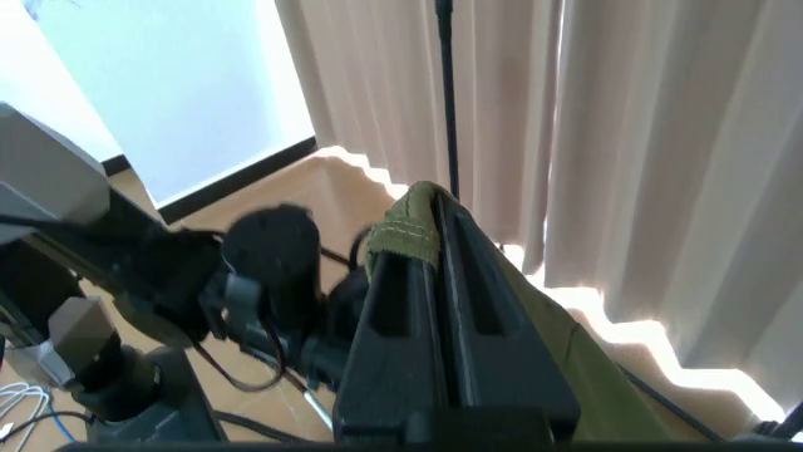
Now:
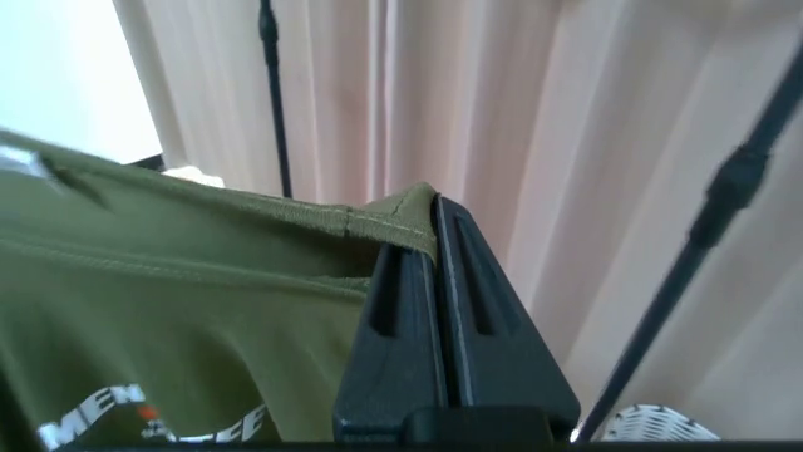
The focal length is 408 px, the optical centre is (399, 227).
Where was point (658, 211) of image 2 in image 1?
out of view
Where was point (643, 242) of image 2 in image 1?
out of view
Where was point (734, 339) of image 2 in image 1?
out of view
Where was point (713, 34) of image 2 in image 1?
out of view
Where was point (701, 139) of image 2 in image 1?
out of view
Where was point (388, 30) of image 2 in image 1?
out of view
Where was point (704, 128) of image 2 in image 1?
out of view
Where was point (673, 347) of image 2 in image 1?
out of view
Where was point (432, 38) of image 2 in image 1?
out of view
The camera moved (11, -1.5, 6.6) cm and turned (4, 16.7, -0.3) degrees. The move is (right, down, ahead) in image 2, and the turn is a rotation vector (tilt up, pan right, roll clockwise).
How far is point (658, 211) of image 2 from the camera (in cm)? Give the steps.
Match in image 1: out of view, so can't triangulate
Depth: about 61.1 cm
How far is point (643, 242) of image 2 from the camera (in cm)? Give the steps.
Match in image 1: out of view, so can't triangulate
Depth: about 65.0 cm
